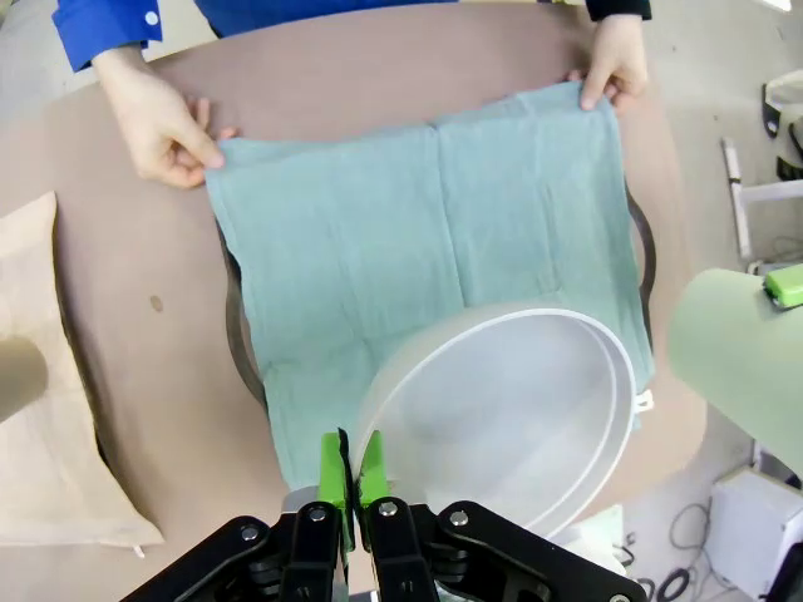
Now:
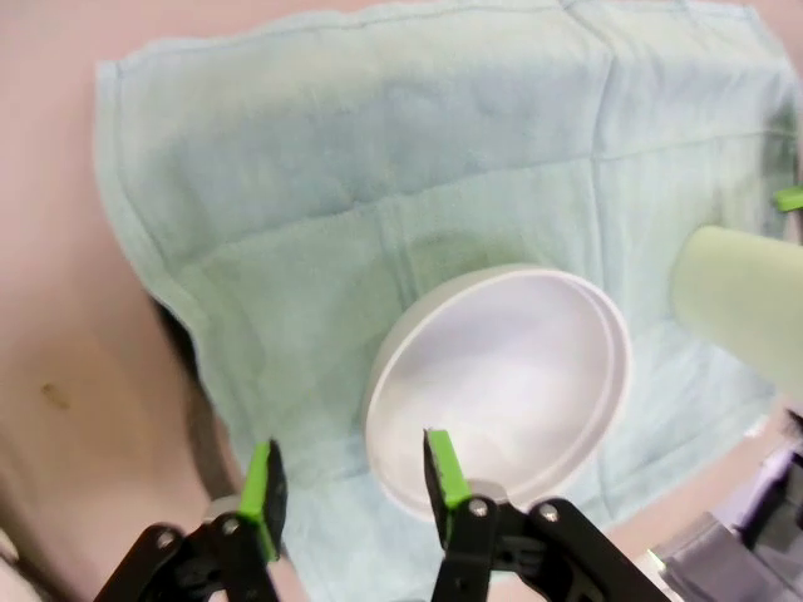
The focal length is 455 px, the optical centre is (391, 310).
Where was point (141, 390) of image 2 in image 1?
[204, 302]
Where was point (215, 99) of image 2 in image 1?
[254, 164]
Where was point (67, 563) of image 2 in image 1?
[125, 431]
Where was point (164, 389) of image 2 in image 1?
[217, 302]
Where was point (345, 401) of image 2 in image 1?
[306, 312]
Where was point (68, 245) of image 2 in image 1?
[182, 225]
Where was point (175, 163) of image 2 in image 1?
[237, 188]
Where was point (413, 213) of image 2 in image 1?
[339, 217]
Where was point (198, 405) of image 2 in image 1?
[233, 296]
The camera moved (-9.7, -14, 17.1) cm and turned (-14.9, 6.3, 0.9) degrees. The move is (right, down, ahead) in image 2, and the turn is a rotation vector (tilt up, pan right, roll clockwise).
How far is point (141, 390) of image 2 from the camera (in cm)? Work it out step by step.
In image 1: (204, 302)
Lens distortion: too large to triangulate
Estimated depth ~ 18.6 cm
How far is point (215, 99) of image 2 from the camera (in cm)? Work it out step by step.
In image 1: (254, 164)
Lens distortion: too large to triangulate
Estimated depth ~ 13.8 cm
